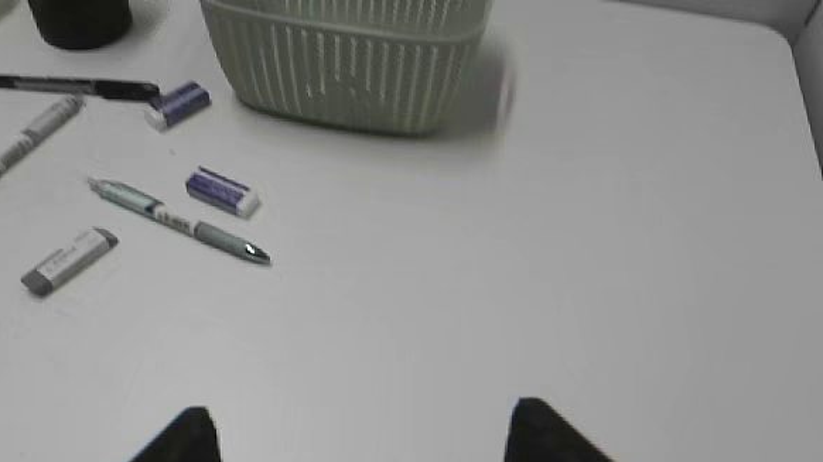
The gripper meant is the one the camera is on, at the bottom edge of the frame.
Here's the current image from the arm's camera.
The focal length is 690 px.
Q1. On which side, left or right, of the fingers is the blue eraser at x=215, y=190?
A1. left

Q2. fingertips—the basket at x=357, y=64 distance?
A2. approx. 40.7cm

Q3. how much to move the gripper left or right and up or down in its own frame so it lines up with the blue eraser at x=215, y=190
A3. 9.8cm to the left and 4.9cm down

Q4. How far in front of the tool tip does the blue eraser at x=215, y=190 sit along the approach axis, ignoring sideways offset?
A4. approx. 37.9cm

